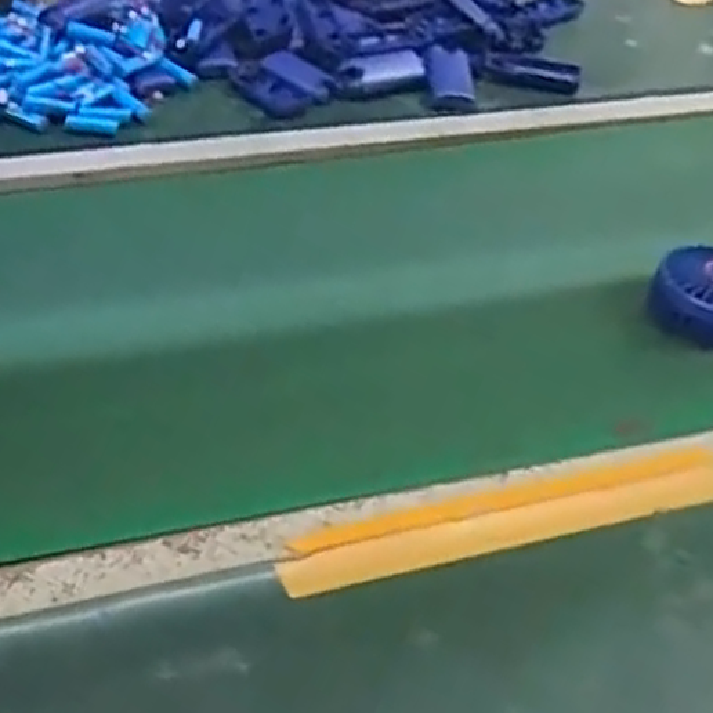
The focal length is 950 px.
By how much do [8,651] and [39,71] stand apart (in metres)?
0.62

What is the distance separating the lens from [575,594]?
0.58m

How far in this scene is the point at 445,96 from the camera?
3.235ft

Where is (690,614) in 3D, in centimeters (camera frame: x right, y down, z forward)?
(19.1, 15.4, 58.1)

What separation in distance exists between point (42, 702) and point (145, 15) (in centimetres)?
74.5

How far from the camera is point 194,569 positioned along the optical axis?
1.794 ft

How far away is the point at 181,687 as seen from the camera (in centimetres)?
49.3

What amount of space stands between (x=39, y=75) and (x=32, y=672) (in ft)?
2.03

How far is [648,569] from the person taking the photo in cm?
60.2

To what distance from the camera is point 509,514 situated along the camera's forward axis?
0.61 m

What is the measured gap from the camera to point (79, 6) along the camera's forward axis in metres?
0.97

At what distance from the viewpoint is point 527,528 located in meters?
0.61

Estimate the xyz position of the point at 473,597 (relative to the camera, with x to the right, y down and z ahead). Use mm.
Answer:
(67, 146, 570)

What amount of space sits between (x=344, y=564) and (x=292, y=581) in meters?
0.04

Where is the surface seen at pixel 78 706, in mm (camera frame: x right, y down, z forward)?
(-149, 188, 474)

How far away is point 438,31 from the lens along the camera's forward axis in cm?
104.9
